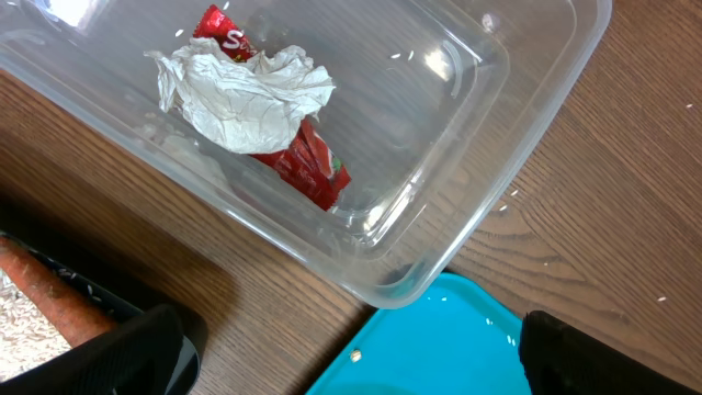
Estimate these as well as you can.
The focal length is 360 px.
nearer to end effector the carrot at pixel (79, 319) vs the red wrapper at pixel (308, 166): the red wrapper
up-down alignment to the white tissue at pixel (249, 100), tool frame: up 3.4 centimeters
forward gap from the fingertips along the gripper's axis to the white tissue at pixel (249, 100): 13.2 centimeters
the white tissue at pixel (249, 100) lateral offset from jaws: left 5.7 centimeters
